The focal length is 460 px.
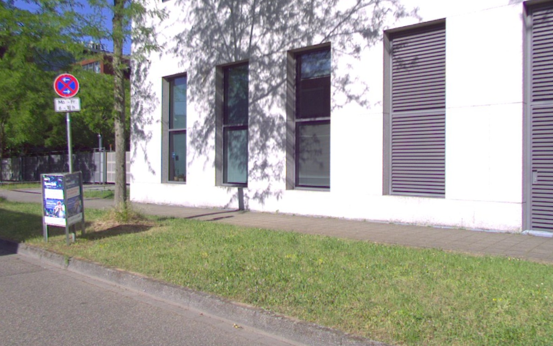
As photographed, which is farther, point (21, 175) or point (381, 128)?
point (21, 175)

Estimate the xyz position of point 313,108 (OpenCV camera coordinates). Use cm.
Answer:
(121, -203, 1491)

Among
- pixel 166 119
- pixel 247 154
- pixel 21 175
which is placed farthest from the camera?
pixel 21 175

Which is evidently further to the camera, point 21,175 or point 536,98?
point 21,175

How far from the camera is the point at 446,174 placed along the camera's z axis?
33.3 feet

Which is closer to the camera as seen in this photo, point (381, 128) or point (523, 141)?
point (523, 141)

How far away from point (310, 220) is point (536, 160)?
5.11 meters

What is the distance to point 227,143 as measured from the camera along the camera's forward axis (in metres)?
15.1

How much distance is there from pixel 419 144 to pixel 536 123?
94.6 inches

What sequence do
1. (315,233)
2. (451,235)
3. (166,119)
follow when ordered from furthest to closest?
1. (166,119)
2. (315,233)
3. (451,235)

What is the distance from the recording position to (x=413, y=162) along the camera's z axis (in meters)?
10.6

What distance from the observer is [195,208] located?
50.6ft

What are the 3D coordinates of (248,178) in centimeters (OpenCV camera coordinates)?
(-84, 15, 1370)

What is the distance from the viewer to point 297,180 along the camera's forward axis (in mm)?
13184

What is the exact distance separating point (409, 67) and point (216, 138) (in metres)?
6.69

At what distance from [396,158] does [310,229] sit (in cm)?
284

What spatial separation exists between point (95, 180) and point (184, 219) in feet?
74.4

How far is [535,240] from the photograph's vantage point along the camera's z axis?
8063 millimetres

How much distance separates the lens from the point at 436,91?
10200mm

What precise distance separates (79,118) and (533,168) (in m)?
30.8

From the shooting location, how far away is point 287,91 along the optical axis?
12.9 metres

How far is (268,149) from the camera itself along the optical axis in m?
13.2

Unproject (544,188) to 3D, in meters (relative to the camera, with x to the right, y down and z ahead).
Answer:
(5.14, 0.29, 8.88)
